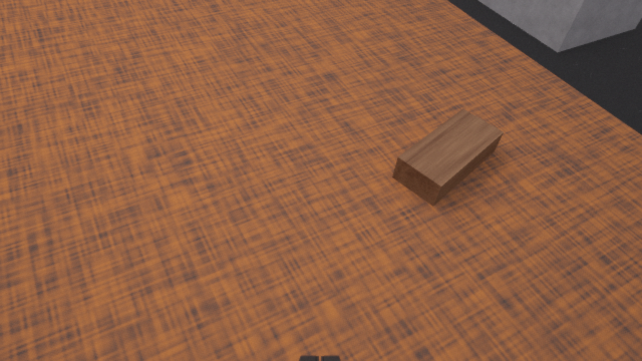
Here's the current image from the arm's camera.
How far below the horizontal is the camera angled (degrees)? 47
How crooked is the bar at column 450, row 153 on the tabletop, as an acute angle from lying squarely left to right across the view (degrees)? 45
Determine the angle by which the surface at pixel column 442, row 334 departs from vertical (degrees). 90
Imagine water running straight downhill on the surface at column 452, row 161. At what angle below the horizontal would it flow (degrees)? 0
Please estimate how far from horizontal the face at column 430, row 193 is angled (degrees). 90
